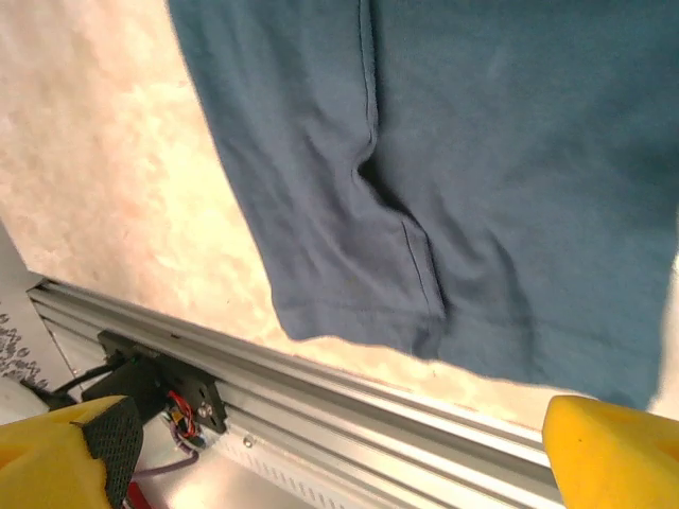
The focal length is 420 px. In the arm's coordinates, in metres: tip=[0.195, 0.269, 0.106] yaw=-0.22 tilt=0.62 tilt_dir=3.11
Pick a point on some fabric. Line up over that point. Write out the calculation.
Fabric: at (451, 170)
Going straight down, the gripper lands at: (488, 235)
Gap right in the image ≈ -0.018 m
Gap up in the image ≈ 0.023 m
Image right, in the arm's axes = (cos(yaw), sin(yaw)) = (cos(-0.22), sin(-0.22)) = (0.976, -0.218)
Image up, in the arm's axes = (-sin(yaw), cos(yaw)) = (0.218, 0.976)
Move = gap right * image right + gap up * image up = -0.018 * (0.976, -0.218) + 0.023 * (0.218, 0.976) = (-0.013, 0.026) m
Goal = tip + move = (0.195, 0.269) + (-0.013, 0.026) = (0.182, 0.295) m
Distance to move = sqrt((-0.013)^2 + 0.026^2) = 0.029 m
Lined up before the move (within 0.02 m)? 0.029 >= 0.02, so no
